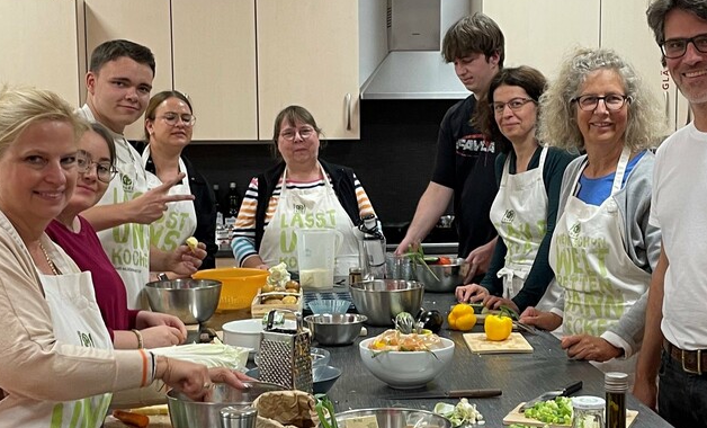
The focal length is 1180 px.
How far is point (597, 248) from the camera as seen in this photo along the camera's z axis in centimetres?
313

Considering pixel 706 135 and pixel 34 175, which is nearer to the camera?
pixel 34 175

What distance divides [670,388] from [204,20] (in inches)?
144

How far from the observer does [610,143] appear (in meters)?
3.16

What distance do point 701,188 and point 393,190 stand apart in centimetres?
377

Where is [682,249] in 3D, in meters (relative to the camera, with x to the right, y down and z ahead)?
(0.75, 0.08, 2.63)

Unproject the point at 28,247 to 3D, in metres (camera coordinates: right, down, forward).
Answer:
(-0.58, 0.06, 2.21)

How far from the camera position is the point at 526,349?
9.58 ft

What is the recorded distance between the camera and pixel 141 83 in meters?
4.04

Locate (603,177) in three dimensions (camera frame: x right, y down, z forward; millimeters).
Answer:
(680, -101, 3186)

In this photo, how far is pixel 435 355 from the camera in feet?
8.10

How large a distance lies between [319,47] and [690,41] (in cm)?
340

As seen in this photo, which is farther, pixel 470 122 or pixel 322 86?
pixel 322 86

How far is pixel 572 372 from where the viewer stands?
266 centimetres

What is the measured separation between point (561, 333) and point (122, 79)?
5.45ft

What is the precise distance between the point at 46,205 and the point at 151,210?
1.34 m

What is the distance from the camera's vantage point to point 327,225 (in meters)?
4.66

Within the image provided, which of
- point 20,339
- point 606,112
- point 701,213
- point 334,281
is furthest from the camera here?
point 334,281

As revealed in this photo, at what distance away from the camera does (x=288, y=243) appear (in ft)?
15.4

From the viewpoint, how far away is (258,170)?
246 inches

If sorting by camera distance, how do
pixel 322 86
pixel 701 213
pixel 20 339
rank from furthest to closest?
pixel 322 86 → pixel 701 213 → pixel 20 339

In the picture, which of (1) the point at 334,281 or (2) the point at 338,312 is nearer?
(2) the point at 338,312

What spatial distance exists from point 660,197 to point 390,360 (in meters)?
0.80
